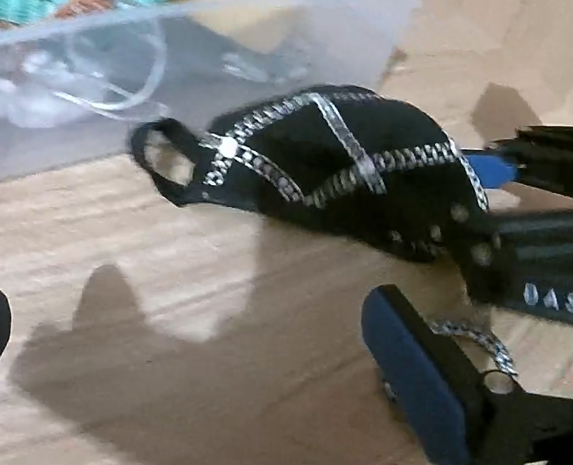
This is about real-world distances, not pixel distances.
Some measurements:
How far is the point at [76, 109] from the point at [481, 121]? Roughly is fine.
263 millimeters
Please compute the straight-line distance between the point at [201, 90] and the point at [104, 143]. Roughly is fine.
49 millimeters
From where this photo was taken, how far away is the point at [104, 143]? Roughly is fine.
176 millimeters
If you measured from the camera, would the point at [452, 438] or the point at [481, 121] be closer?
the point at [452, 438]
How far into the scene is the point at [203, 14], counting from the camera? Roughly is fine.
146 millimeters
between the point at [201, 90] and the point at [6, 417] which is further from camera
the point at [201, 90]
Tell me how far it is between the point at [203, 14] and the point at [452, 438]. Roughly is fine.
153 millimeters
